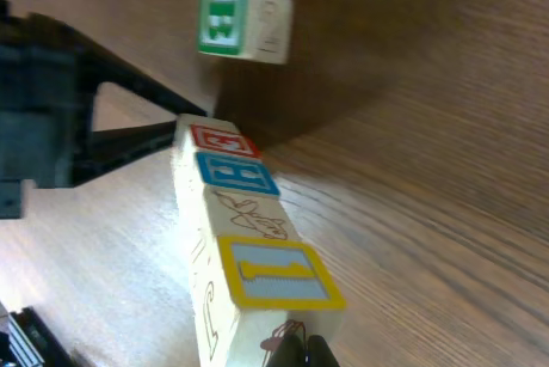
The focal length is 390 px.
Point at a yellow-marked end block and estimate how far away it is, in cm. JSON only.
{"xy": [277, 274], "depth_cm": 10.5}
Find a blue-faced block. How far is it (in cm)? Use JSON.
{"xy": [229, 172], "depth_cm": 15.5}
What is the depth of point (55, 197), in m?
0.376
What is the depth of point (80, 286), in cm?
37.9
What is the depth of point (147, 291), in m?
0.306
